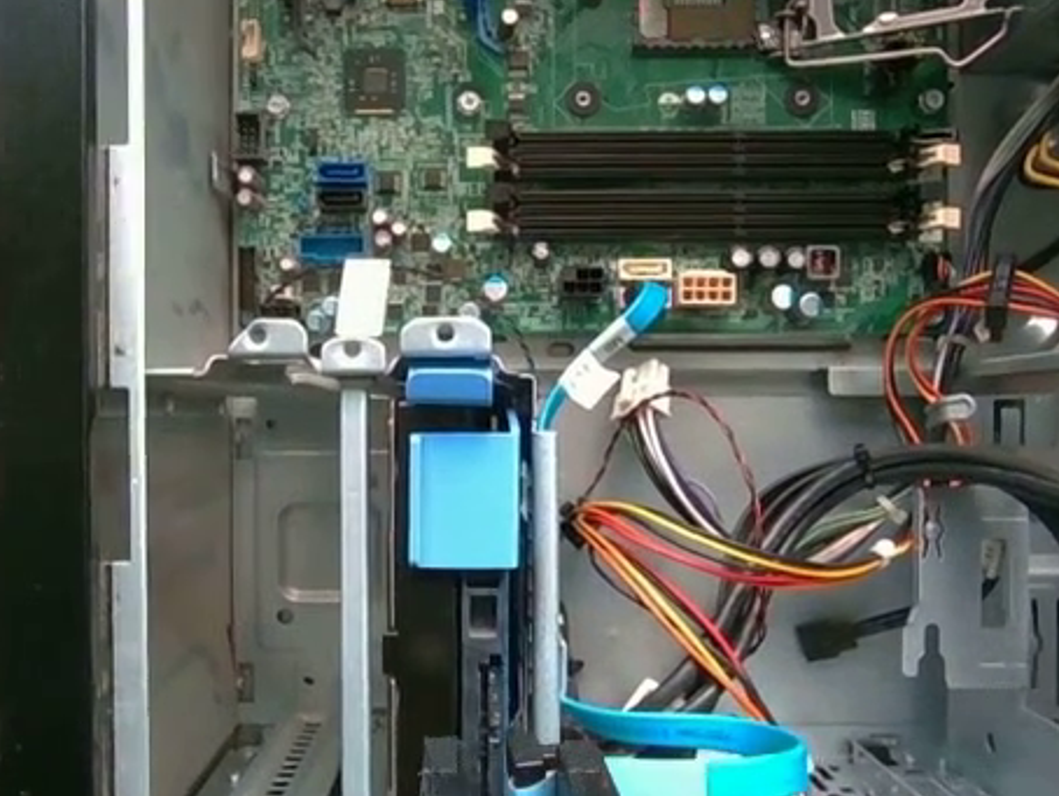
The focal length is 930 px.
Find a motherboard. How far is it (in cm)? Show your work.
Position in the image: (523, 85)
Edges: (236, 100), (948, 100)
Apparent size = 948 - 236 = 712 px
Physical size ≈ 24.2 cm
Depth = focal length × physical size / apparent size = 930 × 24.2 / 712 = 31.6 cm
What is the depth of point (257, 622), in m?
0.33
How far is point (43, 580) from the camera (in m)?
0.16
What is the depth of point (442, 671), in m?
0.18
